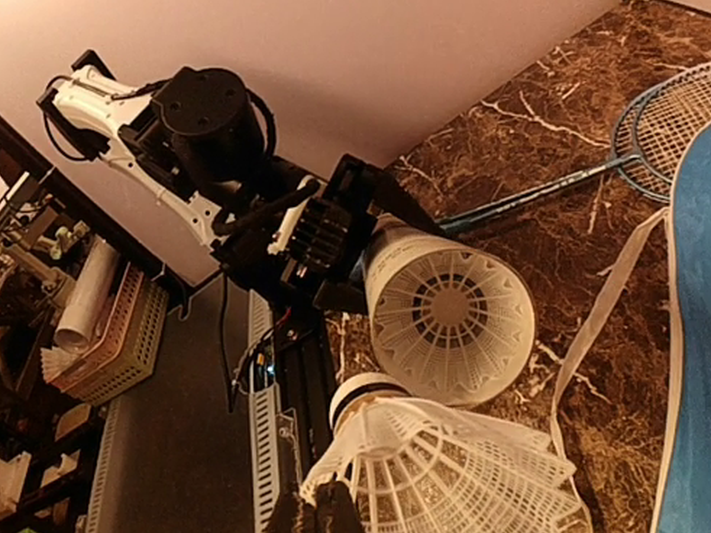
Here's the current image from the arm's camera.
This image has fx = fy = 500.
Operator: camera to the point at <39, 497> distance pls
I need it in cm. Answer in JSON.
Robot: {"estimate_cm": 74.2}
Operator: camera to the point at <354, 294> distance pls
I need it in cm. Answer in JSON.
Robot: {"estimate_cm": 33.1}
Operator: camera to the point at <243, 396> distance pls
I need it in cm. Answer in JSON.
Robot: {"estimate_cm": 63.1}
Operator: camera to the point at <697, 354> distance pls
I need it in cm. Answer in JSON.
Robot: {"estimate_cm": 30.6}
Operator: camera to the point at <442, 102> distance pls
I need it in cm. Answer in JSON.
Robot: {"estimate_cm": 79.3}
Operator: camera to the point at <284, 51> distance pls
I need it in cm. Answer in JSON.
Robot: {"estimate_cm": 69.9}
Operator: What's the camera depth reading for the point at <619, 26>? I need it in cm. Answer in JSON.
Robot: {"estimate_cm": 64.8}
